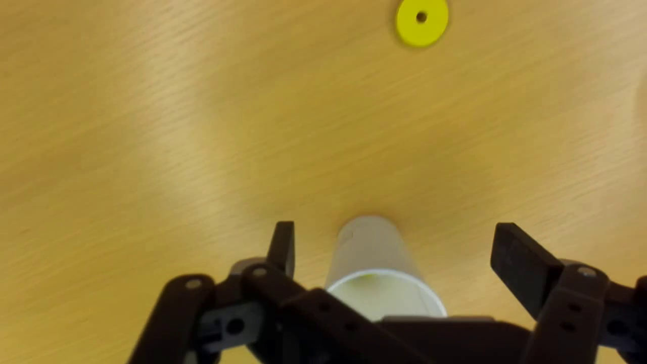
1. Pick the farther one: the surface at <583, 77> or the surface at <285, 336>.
The surface at <583, 77>.
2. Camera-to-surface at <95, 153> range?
Around 0.322 m.
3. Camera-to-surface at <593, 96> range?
Around 0.279 m.
